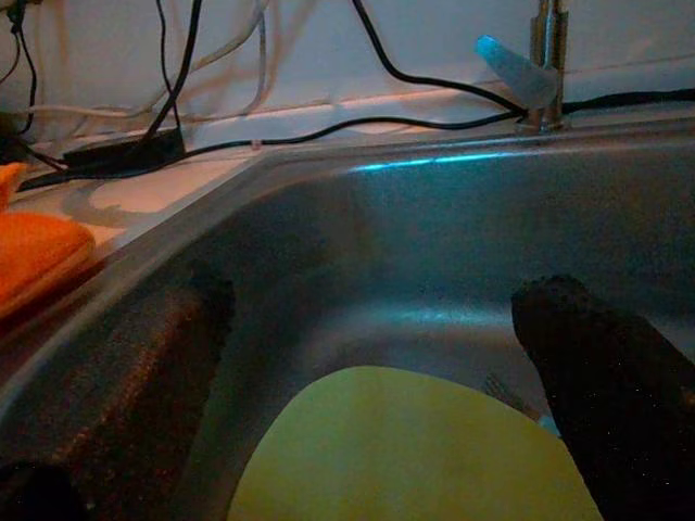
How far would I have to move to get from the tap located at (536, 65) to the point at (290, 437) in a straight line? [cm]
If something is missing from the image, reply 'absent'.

33.5 cm

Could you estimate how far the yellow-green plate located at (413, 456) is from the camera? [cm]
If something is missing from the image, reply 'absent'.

28.0 cm

